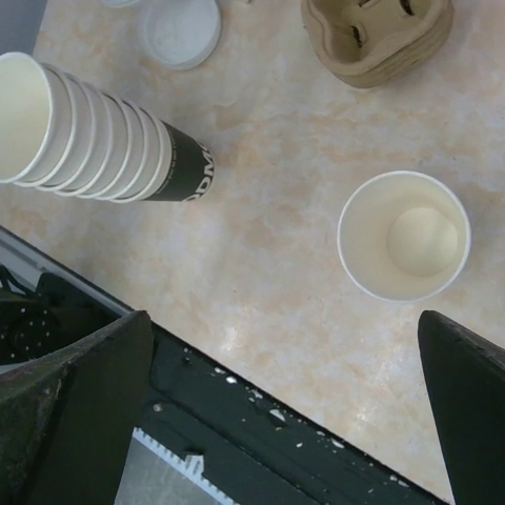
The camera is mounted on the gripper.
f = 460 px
Input: What lateral offset do the fingertips have to make up to be aligned with the white lid seen at x=180, y=23? Tell me briefly.
Output: Maybe 119 millimeters to the left.
Input: What distance along the pointing axis separates the jaws from the white lid seen at x=180, y=23? Tell me briefly.
Output: About 418 millimeters, forward only.
